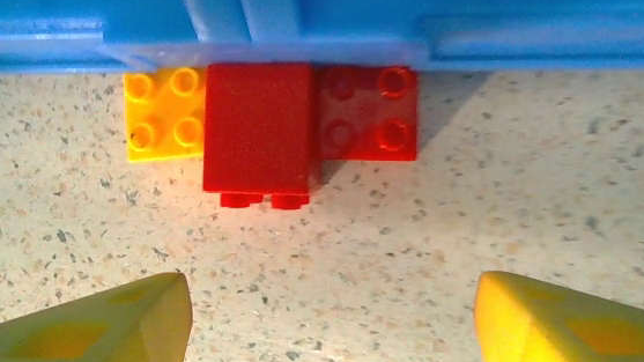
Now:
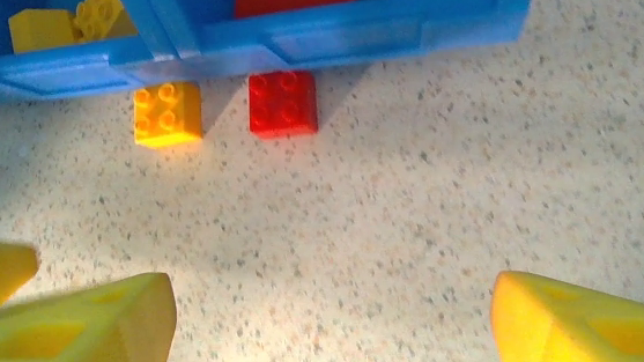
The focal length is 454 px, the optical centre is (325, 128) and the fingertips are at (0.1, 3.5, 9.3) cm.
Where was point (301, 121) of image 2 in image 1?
[409, 151]
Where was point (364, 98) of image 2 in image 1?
[503, 122]
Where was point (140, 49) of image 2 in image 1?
[172, 17]
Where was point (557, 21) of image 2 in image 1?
out of view
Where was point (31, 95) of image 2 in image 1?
out of view
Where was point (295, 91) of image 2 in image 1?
[403, 102]
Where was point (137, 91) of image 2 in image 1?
[129, 75]
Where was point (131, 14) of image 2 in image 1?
out of view
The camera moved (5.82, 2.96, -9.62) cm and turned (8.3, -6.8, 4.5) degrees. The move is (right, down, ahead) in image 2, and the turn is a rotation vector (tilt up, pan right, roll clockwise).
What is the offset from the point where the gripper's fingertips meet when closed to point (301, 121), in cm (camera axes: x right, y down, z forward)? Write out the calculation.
Same point in image 1: (409, 151)
Lens distortion: small
With the camera's turn undone = (409, 151) rotated by (-8.3, 6.8, -4.5) degrees = (473, 210)
Parallax in x = 473 - 301 = 172 px
Pixels from centre = 473 - 325 = 148 px
Depth = (focal length * move right - pixels from centre * move ahead) / parallax = (454 * 5.82 - 148 * (-9.62)) / 172 = (2642.28 - (-1423.76)) / 172 = 4066.04 / 172 = 23.6 cm
Right of the camera = (x - centre x) * depth / focal length = (301 - 325) * 23.6 / 454 = -1.2 cm
Down from the camera = (y - centre y) * depth / focal length = (121 - 128) * 23.6 / 454 = -0.4 cm
Offset = (right, down, depth) - fingertips = (-1.2, -0.4, 23.6) - (0.1, 3.5, 9.3) = (-1.3, -3.9, 14.3) cm
Would closing now pinch that exact spot? no
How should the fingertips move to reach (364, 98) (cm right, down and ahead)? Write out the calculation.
Same point in image 1: (503, 122)
Lens distortion: small
With the camera's turn undone = (503, 122) rotated by (-8.3, 6.8, -4.5) degrees = (572, 173)
Parallax in x = 572 - 364 = 208 px
Pixels from centre = 572 - 325 = 247 px
Depth = (focal length * move right - pixels from centre * move ahead) / parallax = (454 * 5.82 - 247 * (-9.62)) / 208 = (2642.28 - (-2376.14)) / 208 = 5018.42 / 208 = 24.1 cm
Right of the camera = (x - centre x) * depth / focal length = (364 - 325) * 24.1 / 454 = 2.1 cm
Down from the camera = (y - centre y) * depth / focal length = (98 - 128) * 24.1 / 454 = -1.6 cm
Offset = (right, down, depth) - fingertips = (2.1, -1.6, 24.1) - (0.1, 3.5, 9.3) = (2.0, -5.1, 14.8) cm
Would closing now pinch that exact spot? no
